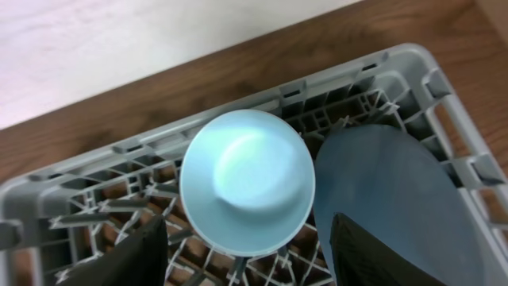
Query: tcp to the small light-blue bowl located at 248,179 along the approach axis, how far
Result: Around 15.0 centimetres forward.
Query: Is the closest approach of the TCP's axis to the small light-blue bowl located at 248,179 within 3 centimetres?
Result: Nope.
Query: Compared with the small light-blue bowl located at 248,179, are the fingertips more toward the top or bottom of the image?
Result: The fingertips are nearer the bottom of the image than the small light-blue bowl located at 248,179.
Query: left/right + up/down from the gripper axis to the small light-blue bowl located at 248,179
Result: The gripper should go 0.4 centimetres left and 7.1 centimetres down.
